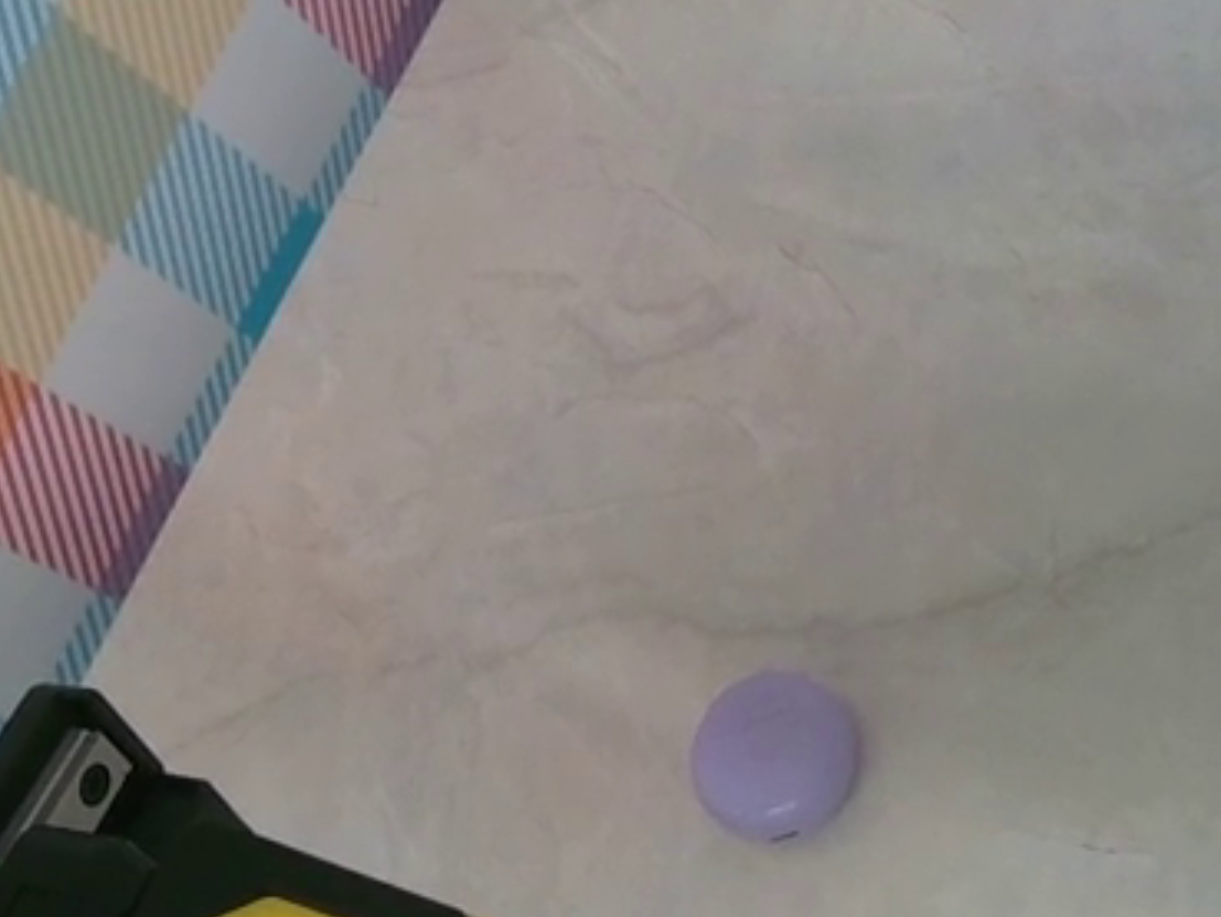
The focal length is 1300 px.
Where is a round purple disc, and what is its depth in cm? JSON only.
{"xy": [775, 746], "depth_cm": 36.6}
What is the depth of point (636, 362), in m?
0.500
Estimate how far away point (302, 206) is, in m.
0.780
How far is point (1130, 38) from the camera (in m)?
0.409
